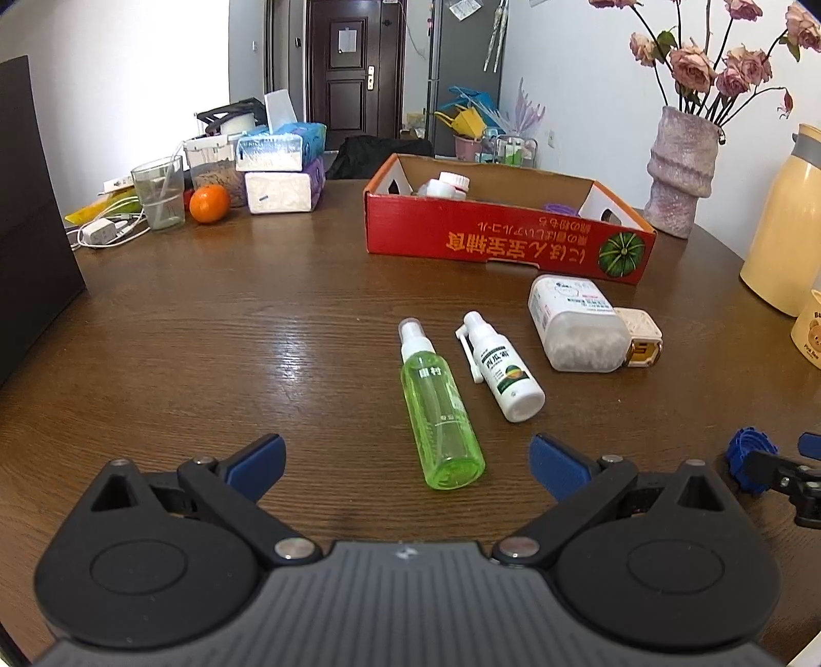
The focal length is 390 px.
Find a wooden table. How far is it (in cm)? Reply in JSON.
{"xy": [231, 334], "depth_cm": 29.8}
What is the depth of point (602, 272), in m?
0.40
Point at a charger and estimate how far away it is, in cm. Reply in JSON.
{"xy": [100, 234], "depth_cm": 44.5}
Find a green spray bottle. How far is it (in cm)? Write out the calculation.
Position in the image: (441, 405)
Opposite edges: (407, 410), (460, 396)
Apparent size = sqrt((460 - 407)**2 + (410 - 396)**2) = 55 px
Physical size ~ 3.1 cm
Depth = focal length * physical size / apparent size = 390 * 3.1 / 55 = 22.0 cm
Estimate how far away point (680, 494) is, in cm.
6.8
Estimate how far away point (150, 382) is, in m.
0.25
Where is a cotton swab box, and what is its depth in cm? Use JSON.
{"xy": [574, 328], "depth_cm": 26.0}
